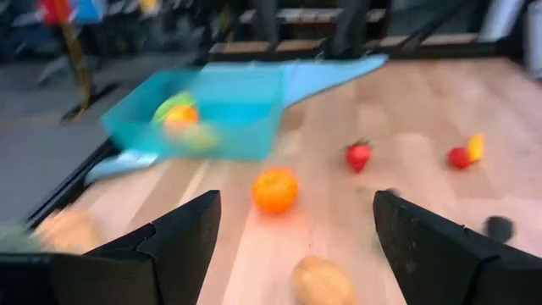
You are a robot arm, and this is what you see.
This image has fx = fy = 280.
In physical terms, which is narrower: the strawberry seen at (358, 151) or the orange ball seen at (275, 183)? the strawberry
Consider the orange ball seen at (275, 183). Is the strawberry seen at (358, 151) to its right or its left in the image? right
